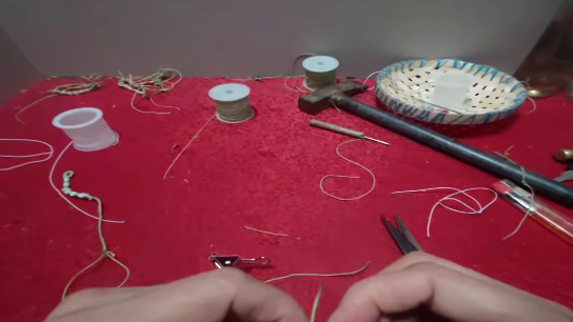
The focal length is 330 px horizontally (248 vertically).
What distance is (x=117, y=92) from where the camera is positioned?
19.51 inches

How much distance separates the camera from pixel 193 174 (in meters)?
0.35

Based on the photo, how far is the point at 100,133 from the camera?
1.277 ft

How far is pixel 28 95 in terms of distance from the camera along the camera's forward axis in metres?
0.50

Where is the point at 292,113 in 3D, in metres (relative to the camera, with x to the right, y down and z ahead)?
(0.009, -0.083, 0.430)

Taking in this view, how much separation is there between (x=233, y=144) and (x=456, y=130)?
26.5 centimetres

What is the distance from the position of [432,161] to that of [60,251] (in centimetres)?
36.4

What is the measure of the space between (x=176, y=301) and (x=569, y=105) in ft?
1.78

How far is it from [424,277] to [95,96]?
1.734 ft

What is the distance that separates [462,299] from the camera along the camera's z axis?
97 mm

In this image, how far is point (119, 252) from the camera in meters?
0.28

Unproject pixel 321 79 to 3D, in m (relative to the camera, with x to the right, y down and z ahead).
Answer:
(0.049, -0.151, 0.459)

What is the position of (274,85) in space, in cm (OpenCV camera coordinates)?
(-1.7, -14.8, 49.1)

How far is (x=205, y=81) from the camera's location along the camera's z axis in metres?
0.51

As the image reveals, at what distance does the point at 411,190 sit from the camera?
312 mm

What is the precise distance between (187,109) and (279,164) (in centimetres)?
18.9

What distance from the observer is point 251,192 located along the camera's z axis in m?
0.32
